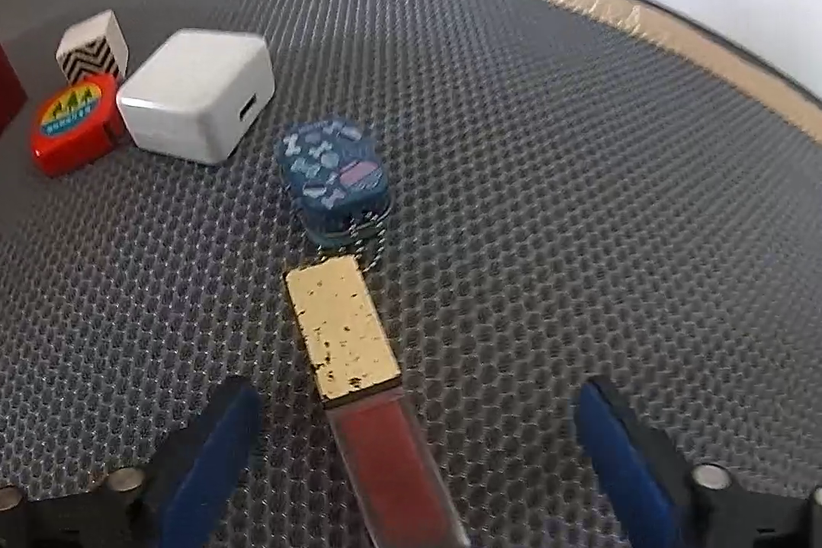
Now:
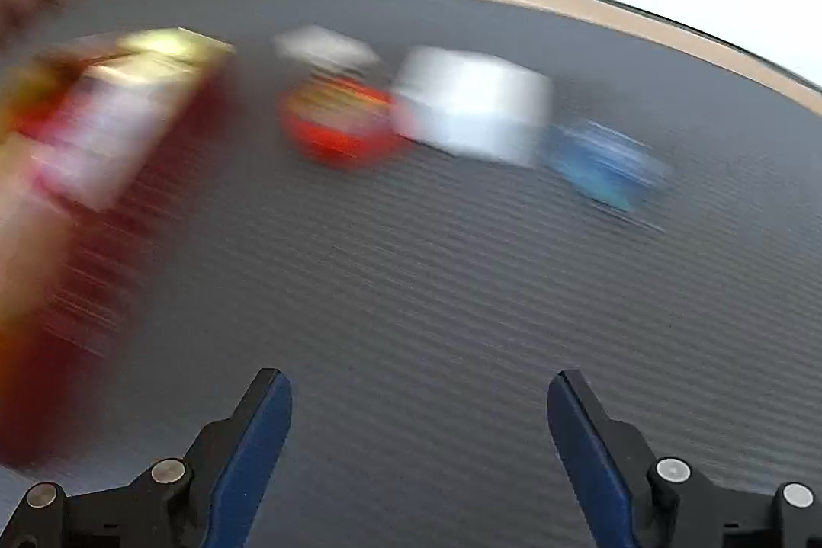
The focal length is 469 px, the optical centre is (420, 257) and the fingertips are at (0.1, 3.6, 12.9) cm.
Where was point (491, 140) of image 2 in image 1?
[206, 146]
